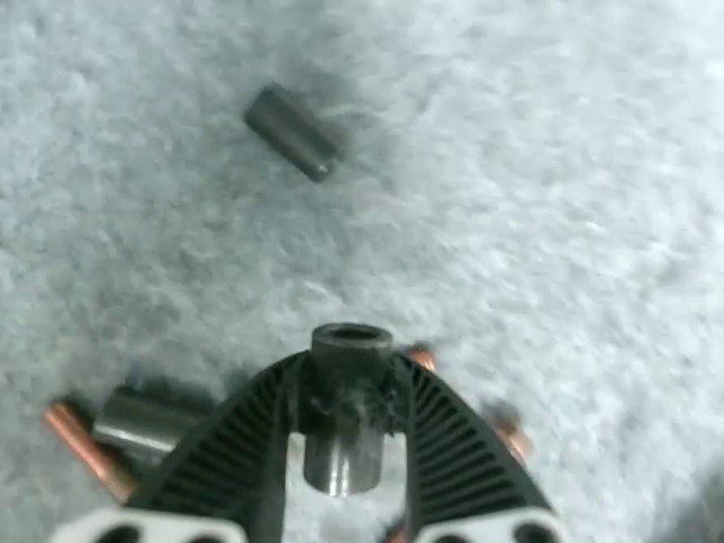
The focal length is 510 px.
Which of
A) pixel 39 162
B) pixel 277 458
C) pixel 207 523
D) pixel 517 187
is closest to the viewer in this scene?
pixel 207 523

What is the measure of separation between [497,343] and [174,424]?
0.382 ft

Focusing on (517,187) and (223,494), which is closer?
(223,494)

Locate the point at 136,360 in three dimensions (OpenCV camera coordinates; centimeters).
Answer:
(-8.1, 3.0, 17.2)

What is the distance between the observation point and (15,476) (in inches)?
6.38

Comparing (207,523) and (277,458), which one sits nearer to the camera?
(207,523)

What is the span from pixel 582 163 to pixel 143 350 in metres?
0.181

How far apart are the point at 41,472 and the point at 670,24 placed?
0.981ft

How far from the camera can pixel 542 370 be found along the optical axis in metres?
0.197

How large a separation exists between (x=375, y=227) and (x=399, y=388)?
8.5 centimetres

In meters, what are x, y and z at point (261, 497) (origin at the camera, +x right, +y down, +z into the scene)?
(-0.018, 0.036, 0.081)

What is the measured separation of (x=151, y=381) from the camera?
0.172 metres

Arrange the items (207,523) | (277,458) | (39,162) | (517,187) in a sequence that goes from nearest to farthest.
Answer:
(207,523) → (277,458) → (39,162) → (517,187)

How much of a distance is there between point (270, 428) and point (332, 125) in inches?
4.97

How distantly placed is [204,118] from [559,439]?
178 millimetres

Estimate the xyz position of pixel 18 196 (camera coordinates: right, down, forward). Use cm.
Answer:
(-12.0, -2.6, 17.1)

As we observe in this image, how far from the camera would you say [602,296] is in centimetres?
20.5

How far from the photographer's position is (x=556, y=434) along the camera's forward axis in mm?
195

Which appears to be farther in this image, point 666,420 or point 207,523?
point 666,420

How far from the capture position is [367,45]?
19.7 centimetres

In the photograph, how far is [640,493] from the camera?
0.652 feet

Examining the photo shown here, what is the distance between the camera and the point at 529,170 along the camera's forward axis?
0.205 meters

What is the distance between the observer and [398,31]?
20.0cm
